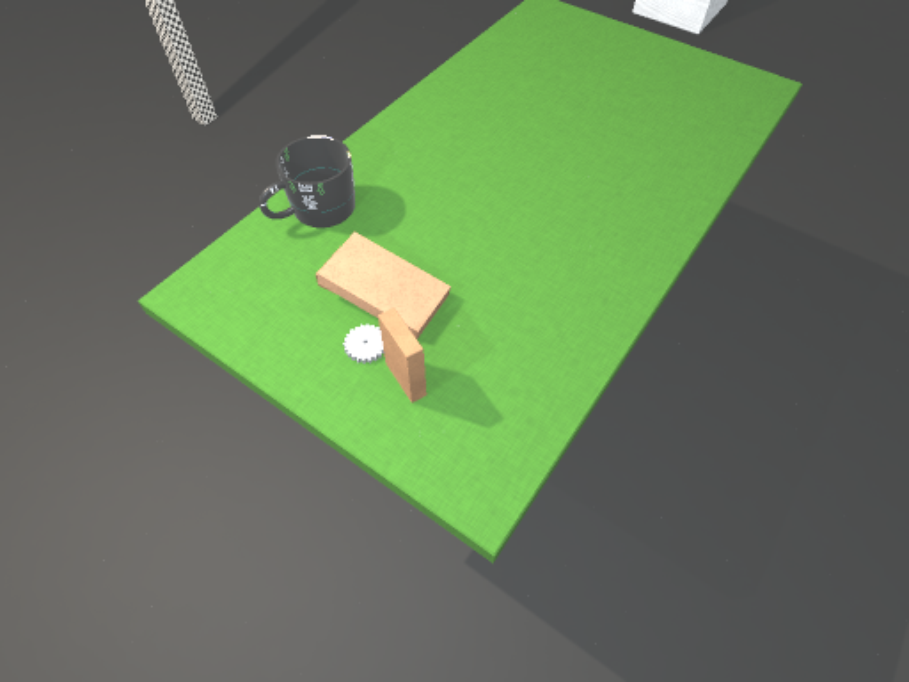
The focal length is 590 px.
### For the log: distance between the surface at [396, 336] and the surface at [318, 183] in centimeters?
26.6

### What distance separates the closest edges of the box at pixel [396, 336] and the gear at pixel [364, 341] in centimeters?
1.0

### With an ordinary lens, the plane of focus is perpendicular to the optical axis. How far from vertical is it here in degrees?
56

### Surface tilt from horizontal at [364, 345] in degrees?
0

